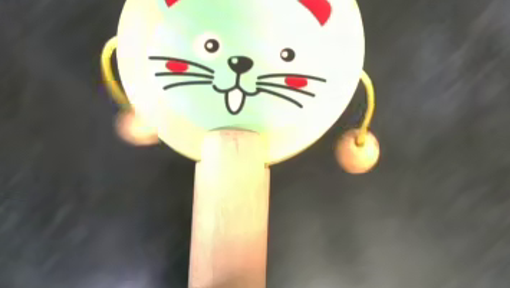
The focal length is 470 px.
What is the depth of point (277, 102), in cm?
9.1
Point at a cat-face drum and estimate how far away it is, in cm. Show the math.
Location: (242, 52)
Opposite edges: (118, 39), (364, 49)
Apparent span = sqrt((364 - 118)^2 + (49 - 39)^2) = 246 px
Actual span: about 4.8 cm
Depth = focal length * actual span / apparent span = 470 * 4.8 / 246 = 9.2 cm
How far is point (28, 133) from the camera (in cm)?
21.2
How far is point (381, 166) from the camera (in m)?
0.22
